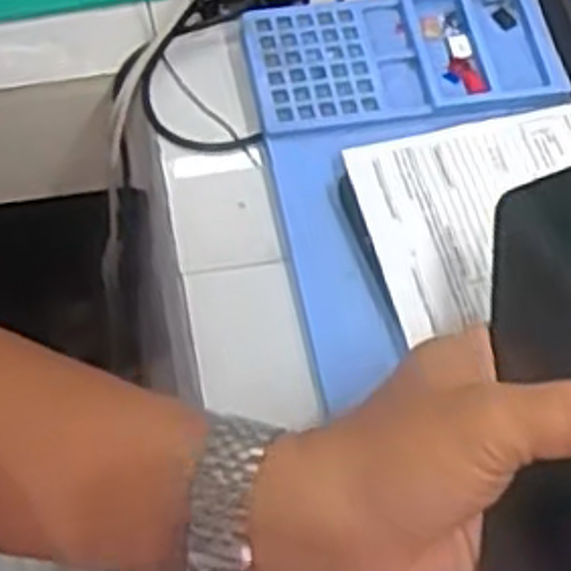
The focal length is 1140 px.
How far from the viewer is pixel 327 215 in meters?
0.517

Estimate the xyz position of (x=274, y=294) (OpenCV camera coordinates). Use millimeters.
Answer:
(-5, 4, 522)

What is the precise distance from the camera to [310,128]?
0.538 metres

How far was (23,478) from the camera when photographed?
16.27 inches

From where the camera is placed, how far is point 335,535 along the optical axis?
392mm

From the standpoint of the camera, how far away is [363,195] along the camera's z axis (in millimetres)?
517

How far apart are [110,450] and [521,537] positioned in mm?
145

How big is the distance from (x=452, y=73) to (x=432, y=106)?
0.073ft

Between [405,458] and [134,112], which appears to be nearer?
[405,458]

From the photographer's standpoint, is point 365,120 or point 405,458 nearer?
point 405,458

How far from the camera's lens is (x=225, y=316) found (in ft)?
1.702

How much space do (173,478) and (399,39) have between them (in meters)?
0.264

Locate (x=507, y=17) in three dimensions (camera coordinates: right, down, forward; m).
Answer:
(0.111, -0.135, 0.572)

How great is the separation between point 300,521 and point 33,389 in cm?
10.8

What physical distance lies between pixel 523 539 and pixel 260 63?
0.256m

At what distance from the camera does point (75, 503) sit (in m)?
0.412

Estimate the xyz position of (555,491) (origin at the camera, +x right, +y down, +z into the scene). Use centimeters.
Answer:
(9.1, 6.9, 40.9)

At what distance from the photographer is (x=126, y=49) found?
56.0cm

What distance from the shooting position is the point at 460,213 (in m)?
0.522

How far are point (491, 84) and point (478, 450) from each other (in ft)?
0.768
